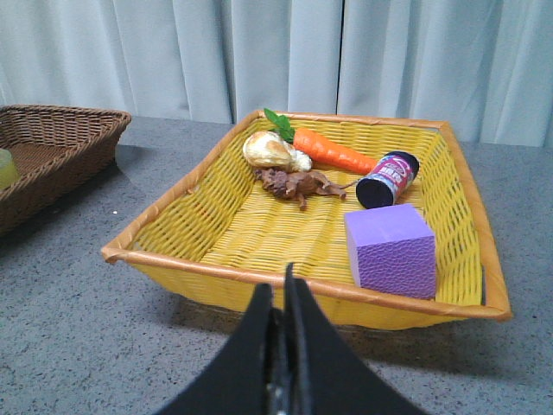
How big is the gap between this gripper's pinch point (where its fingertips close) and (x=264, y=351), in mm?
37

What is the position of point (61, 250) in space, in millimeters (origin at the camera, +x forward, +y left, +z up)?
(459, 227, -56)

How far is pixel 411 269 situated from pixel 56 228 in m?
0.39

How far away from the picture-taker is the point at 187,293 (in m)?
0.35

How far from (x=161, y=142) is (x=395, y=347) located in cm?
52.4

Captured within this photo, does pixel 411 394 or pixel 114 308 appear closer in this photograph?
pixel 411 394

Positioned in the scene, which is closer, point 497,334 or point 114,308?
point 497,334

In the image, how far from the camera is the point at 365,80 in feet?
2.31

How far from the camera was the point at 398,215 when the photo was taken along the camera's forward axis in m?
0.36

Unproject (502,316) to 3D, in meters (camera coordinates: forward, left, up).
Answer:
(0.270, -0.144, -0.075)

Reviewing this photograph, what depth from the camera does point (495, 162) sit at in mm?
644

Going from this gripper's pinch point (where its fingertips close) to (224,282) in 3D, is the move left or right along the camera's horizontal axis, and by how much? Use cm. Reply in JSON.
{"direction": "left", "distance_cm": 3.9}

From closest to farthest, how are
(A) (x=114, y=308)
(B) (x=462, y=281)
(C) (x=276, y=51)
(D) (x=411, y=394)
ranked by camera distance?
1. (D) (x=411, y=394)
2. (B) (x=462, y=281)
3. (A) (x=114, y=308)
4. (C) (x=276, y=51)

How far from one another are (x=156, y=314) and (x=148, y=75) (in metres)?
0.55

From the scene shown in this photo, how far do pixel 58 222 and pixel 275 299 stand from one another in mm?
478

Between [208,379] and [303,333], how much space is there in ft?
0.07

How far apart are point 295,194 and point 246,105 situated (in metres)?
0.32

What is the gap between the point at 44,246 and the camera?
0.46 metres

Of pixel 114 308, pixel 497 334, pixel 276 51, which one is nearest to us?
pixel 497 334

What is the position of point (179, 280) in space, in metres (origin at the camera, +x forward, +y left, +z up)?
(0.327, 0.072, -0.064)

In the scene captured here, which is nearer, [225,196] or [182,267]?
[182,267]

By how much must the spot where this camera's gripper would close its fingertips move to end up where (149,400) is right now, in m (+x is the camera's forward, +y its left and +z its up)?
(0.187, 0.091, -0.111)

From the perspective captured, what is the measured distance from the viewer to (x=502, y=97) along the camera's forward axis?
674mm

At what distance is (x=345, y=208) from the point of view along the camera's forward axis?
514mm

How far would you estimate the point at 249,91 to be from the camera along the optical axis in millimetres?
765

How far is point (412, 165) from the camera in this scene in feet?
1.69

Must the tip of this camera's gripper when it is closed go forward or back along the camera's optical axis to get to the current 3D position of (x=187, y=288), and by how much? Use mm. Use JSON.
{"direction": "forward", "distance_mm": 221}
